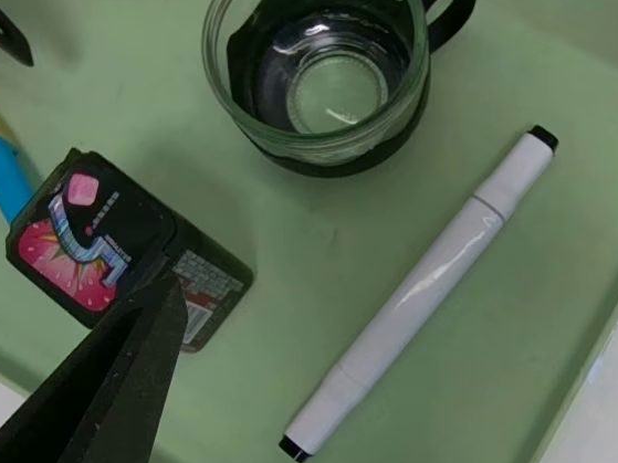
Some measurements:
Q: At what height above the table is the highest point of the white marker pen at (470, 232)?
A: 1.8 cm
